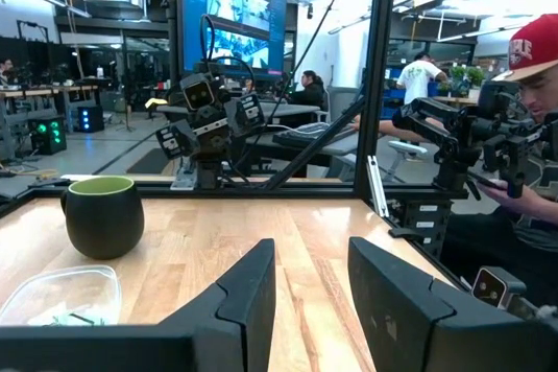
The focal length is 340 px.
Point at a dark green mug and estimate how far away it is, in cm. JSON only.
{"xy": [102, 208], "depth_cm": 45.0}
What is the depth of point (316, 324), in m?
0.378
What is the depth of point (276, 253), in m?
0.533
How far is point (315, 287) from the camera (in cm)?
44.6
